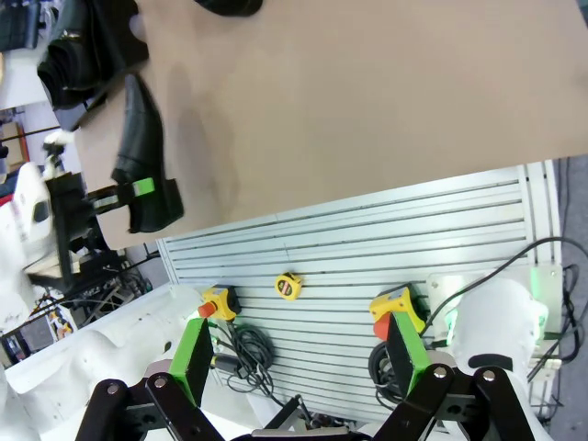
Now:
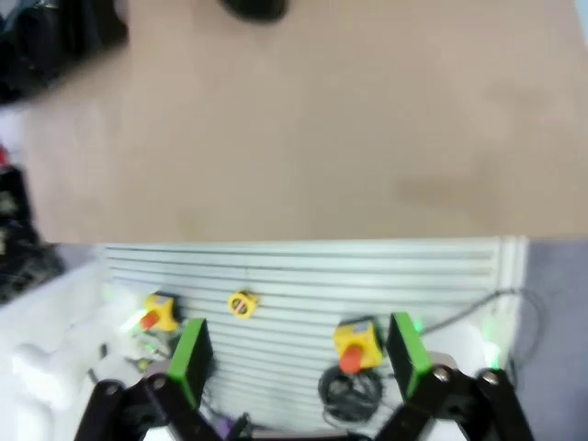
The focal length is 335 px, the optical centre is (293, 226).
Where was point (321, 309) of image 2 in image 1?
[361, 281]
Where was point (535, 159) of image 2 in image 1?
[517, 70]
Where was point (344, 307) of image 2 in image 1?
[383, 276]
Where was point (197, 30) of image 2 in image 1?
[197, 37]
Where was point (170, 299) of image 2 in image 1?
[225, 290]
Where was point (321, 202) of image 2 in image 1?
[320, 161]
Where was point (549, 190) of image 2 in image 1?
[544, 101]
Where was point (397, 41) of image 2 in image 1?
out of view
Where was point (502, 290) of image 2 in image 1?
[539, 239]
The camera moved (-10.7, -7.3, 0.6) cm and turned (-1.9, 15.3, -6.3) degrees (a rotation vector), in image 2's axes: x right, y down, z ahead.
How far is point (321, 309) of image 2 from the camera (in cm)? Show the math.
Match in image 1: (361, 281)
Lens distortion: small
Without the rotation = (361, 281) rotated by (1.9, -15.3, 6.3) degrees = (265, 271)
Disparity in x = 265 − 321 = -56 px
Pixels from centre = 265 − 293 = -28 px
Depth = (focal length × move right − pixels from centre × move ahead) ÷ disparity = (335 × (-10.7) − (-28) × 0.6) ÷ (-56) = (-3584.5 − (-16.8)) ÷ (-56) = -3567.7 ÷ (-56) = 63.7 cm
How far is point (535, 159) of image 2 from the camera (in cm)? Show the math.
Match in image 1: (517, 70)
Lens distortion: too large to triangulate
Estimated depth ≈ 31.3 cm
